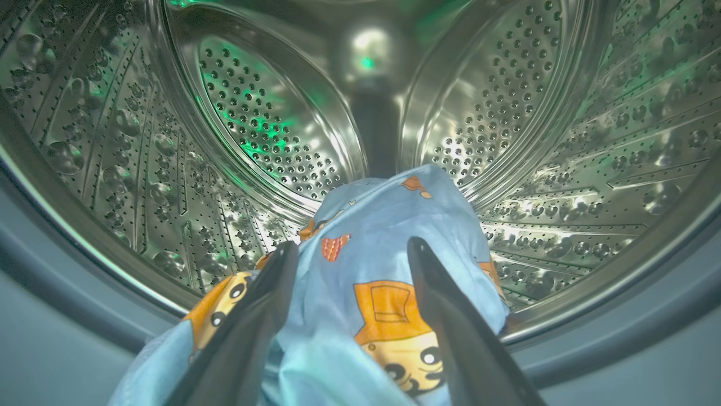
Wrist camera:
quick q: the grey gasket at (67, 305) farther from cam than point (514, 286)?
no
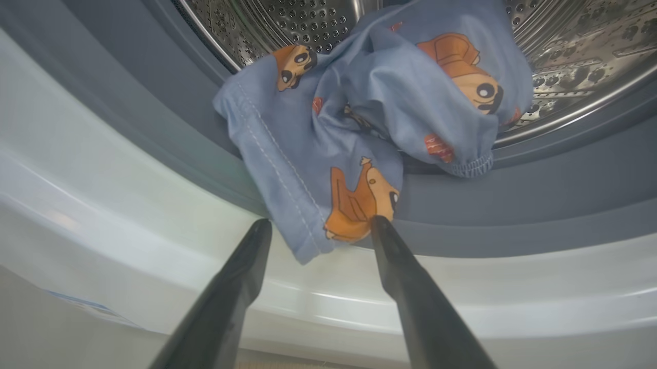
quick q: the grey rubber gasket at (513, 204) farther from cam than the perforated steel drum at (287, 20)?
no
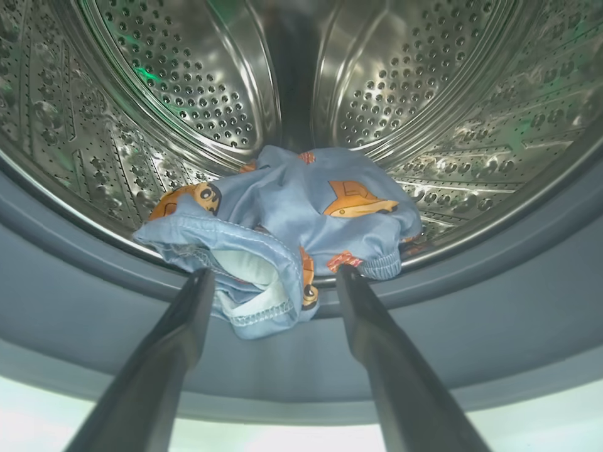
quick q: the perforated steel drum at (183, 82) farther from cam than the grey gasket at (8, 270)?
yes
